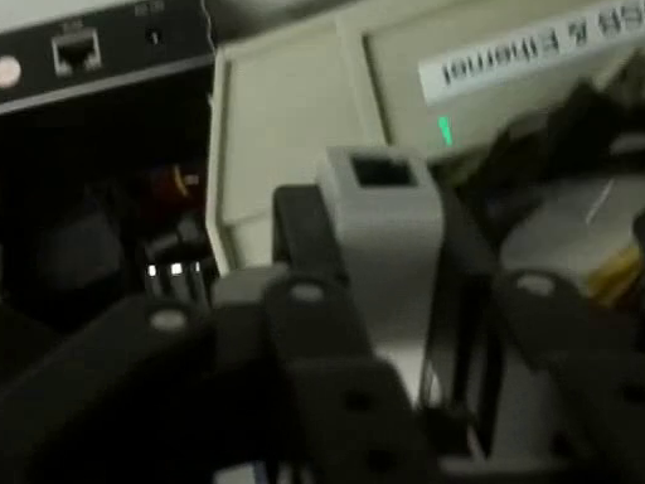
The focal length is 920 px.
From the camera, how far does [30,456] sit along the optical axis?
9.4cm

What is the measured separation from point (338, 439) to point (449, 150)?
17.9 centimetres

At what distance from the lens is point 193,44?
29.4 cm

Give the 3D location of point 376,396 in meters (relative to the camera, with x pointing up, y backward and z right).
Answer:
(-0.016, -0.099, 0.005)

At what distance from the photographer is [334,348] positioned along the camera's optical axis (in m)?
0.11

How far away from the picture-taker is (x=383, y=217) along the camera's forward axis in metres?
0.15

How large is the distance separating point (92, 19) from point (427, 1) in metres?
0.11

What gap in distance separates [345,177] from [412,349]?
0.03 m

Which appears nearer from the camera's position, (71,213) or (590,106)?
(590,106)

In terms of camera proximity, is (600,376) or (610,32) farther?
(610,32)

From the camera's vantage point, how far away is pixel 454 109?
10.38 inches

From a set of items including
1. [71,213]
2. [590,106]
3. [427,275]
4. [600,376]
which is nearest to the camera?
[600,376]

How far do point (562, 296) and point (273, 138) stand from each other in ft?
0.52

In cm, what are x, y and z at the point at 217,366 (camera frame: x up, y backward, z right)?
(-1.6, -12.0, -1.4)

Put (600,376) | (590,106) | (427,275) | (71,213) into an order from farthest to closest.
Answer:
(71,213), (590,106), (427,275), (600,376)

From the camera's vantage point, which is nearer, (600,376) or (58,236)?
(600,376)

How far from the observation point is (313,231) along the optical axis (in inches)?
6.09

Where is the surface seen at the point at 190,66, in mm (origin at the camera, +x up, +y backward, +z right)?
(56, -292, -42)

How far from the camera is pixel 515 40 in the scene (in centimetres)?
26.6

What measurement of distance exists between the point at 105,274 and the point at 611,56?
0.711 feet

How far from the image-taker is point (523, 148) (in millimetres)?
256

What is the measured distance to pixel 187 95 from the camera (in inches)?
12.16

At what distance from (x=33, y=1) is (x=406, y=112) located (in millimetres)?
124
